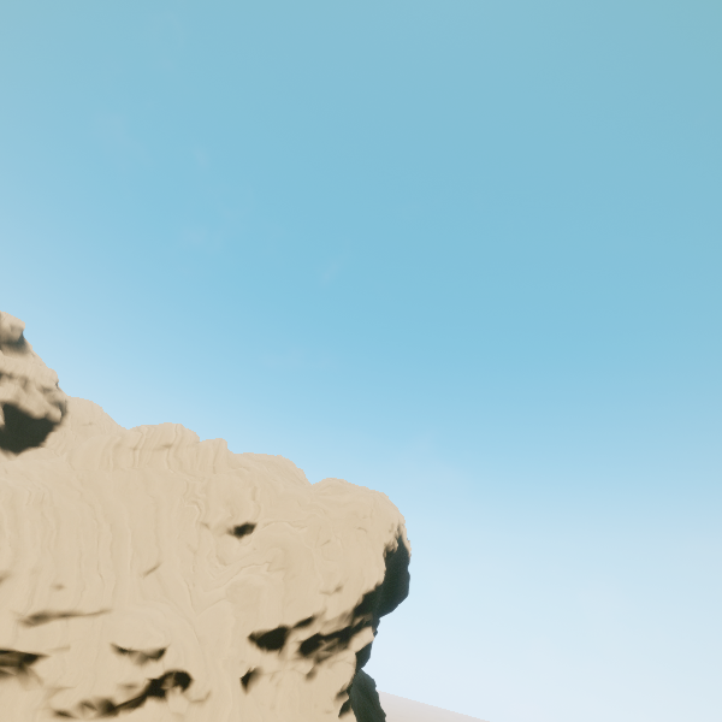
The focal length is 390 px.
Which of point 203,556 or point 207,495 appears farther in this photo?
point 207,495

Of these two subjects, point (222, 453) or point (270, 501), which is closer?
point (270, 501)

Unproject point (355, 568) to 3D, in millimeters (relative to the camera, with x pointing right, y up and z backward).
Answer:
(-495, -17232, -31623)

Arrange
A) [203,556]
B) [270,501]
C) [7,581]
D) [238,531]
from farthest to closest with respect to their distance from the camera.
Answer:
[270,501], [238,531], [203,556], [7,581]

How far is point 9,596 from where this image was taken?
2288cm

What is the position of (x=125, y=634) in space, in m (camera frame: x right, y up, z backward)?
(-14.96, -17.47, -24.23)

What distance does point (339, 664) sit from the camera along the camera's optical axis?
93.8 feet

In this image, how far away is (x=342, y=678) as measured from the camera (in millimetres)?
27964

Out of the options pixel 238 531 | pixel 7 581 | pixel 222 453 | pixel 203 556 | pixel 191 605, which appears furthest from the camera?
pixel 222 453

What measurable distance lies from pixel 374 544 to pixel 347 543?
266 cm

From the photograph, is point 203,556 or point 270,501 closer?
point 203,556

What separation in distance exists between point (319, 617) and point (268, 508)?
1119 cm

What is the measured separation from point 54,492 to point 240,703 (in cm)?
2054

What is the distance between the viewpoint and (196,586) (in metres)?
29.9

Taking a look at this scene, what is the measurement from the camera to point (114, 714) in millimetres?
22806

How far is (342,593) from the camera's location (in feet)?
98.8

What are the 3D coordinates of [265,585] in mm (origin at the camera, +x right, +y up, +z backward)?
(-7167, -16839, -28541)

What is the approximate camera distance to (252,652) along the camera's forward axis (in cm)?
2620

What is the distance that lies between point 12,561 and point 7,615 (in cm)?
294

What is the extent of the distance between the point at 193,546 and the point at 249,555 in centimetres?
503

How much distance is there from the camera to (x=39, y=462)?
34234 millimetres

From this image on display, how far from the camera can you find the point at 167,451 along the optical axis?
41.1 m

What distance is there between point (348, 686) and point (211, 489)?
1978 cm
